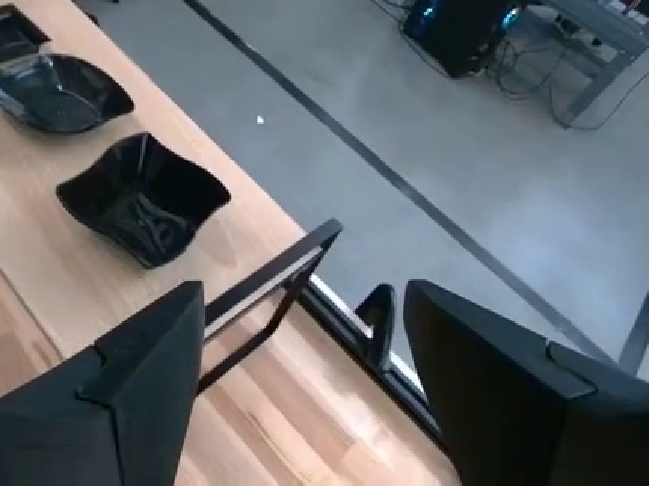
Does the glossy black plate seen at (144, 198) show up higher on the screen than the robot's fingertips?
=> yes
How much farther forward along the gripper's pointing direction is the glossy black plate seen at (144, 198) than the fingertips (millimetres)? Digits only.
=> 236
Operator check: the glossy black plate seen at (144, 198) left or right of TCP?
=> left
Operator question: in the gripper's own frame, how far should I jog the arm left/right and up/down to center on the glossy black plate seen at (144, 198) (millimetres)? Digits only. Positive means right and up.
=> -98, -57
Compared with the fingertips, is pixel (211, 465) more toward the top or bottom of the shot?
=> bottom
